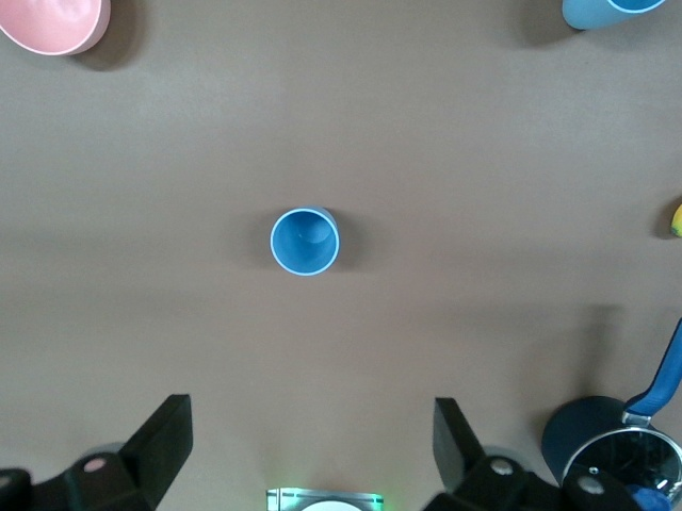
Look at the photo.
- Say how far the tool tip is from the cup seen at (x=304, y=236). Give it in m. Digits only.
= 0.424
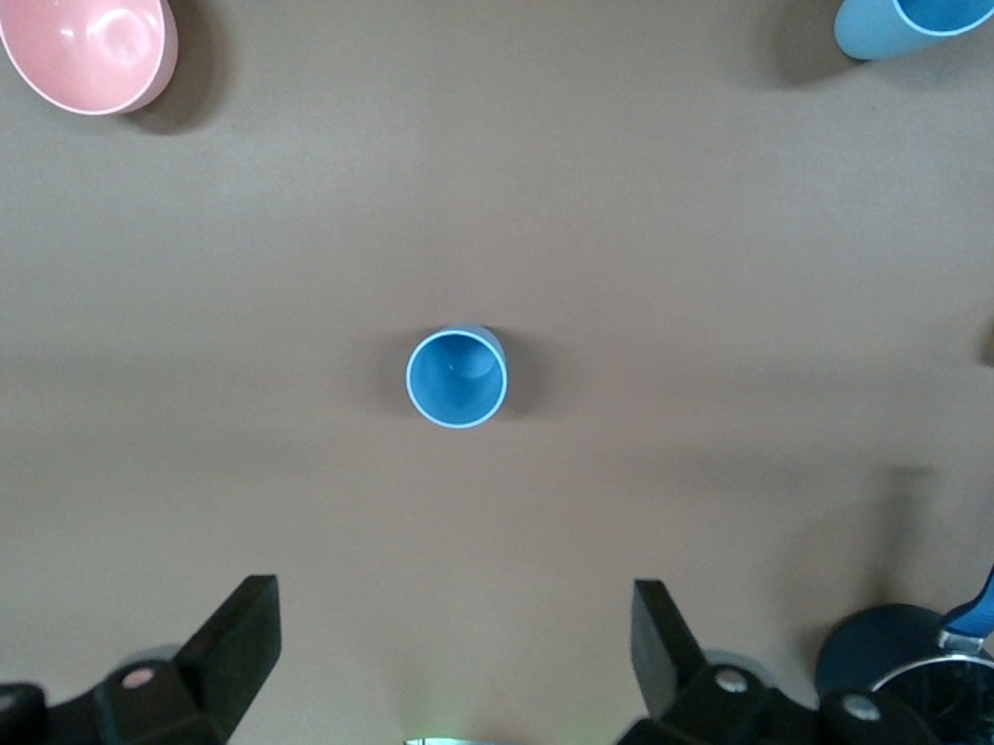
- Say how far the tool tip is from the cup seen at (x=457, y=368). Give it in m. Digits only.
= 0.415
